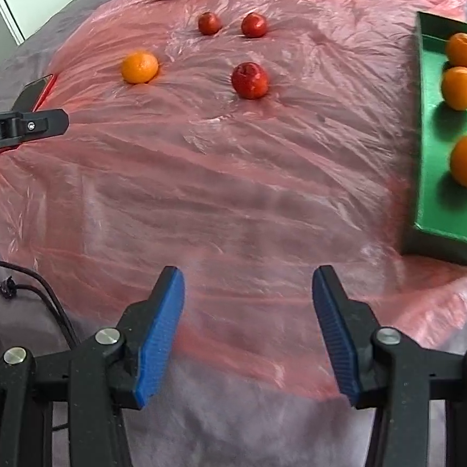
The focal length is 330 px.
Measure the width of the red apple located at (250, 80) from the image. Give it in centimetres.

It measures about 3.5 centimetres.

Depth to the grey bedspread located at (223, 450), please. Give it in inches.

5.5 inches, roughly.

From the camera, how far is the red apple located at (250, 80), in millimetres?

288 millimetres.

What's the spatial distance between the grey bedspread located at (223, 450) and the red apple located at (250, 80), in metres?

That's roughly 0.286 metres.

